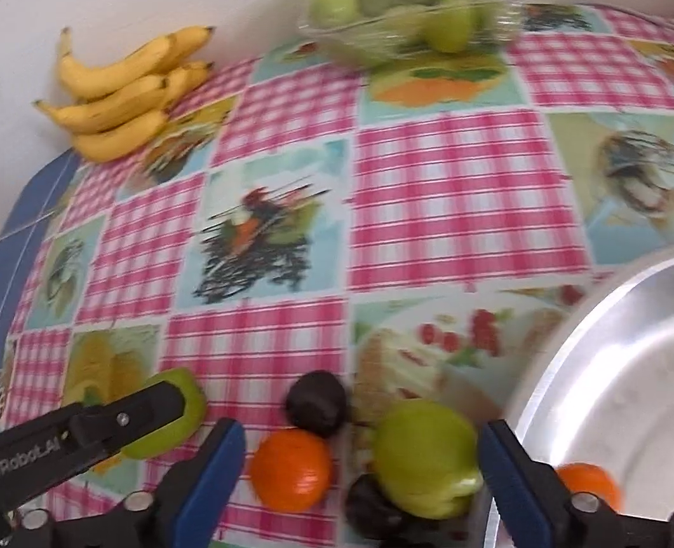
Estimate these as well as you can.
how much further is the surface at (415, 138) than the surface at (330, 487) from the cam

8.5 centimeters

what depth is the surface at (572, 369) at

12.4 centimeters

Say the depth of the surface at (510, 467).

8.2 centimeters

Find the real distance, not the image one, between the surface at (208, 369) and the surface at (330, 487).

9.8 centimeters

From the camera's viewpoint, is the surface at (58, 289) closer in than the surface at (208, 369)?

No

How far away from the viewer does the surface at (253, 135) sit?

30.3 centimeters

How far is the surface at (58, 289) located from the surface at (510, 467)?

40.9 centimeters

